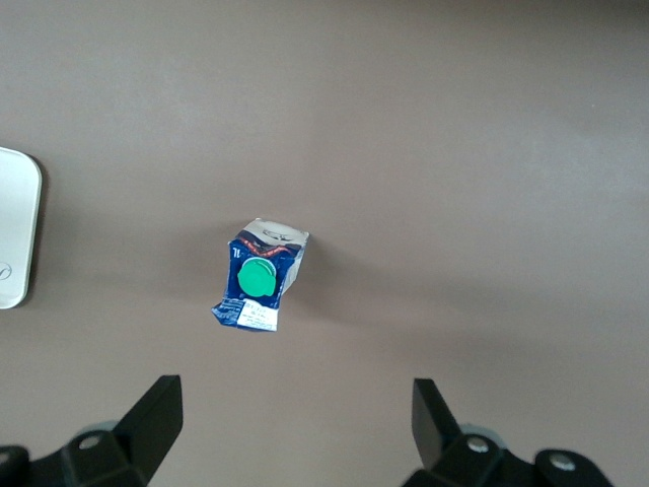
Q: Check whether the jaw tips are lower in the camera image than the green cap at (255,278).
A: Yes
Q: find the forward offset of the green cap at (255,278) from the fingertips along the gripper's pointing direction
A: 18.5 centimetres
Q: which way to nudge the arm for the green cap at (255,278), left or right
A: Left
